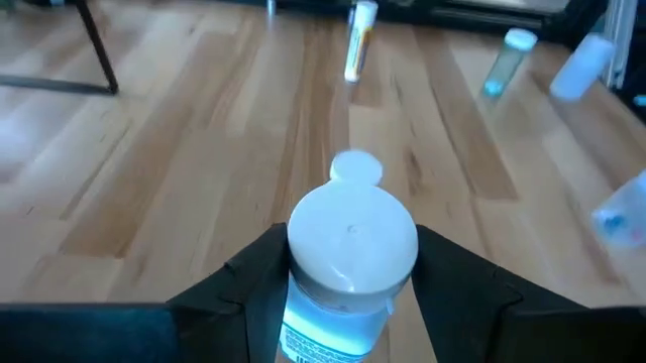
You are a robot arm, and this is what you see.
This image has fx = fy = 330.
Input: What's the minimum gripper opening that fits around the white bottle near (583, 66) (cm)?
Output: Somewhere near 3 cm.
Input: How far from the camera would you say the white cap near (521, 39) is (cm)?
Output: It's 31 cm away.
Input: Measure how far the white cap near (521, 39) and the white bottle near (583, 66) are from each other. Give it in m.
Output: They're about 0.09 m apart.
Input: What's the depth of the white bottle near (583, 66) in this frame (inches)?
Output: It's about 13 in away.
